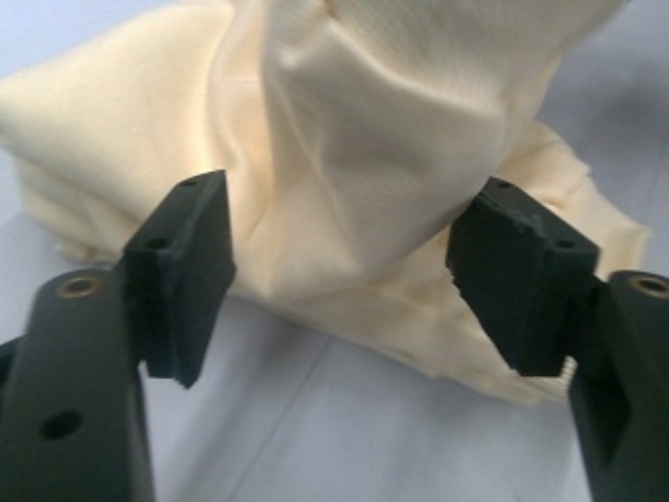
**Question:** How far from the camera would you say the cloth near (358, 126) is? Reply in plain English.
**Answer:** The camera is 82 millimetres from the cloth near (358, 126).

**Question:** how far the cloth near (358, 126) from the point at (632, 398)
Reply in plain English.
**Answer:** roughly 59 millimetres

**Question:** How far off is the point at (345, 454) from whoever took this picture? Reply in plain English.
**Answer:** The point at (345, 454) sits about 143 millimetres away.

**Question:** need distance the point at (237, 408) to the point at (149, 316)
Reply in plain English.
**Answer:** Somewhere around 73 millimetres.

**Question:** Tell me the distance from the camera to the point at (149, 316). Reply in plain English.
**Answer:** I'd estimate 80 millimetres.

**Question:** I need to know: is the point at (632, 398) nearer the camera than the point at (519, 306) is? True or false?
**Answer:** true

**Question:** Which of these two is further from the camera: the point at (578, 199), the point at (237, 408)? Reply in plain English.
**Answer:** My answer is the point at (578, 199).

